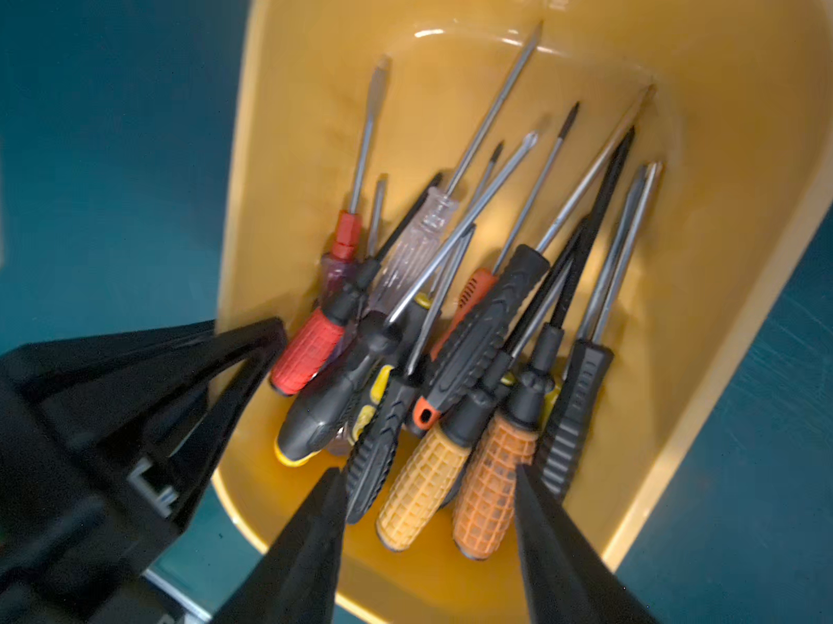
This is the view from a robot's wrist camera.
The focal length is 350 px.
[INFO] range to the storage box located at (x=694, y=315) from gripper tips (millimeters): 95
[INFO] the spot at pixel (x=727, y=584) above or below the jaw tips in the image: below
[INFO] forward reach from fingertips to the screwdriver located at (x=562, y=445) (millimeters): 38
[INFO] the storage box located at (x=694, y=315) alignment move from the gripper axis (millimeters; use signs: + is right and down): (82, -37)
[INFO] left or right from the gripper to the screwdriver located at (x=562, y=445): right
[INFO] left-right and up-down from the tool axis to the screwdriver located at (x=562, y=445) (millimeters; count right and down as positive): (55, 21)
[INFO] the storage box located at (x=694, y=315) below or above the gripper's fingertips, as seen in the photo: above
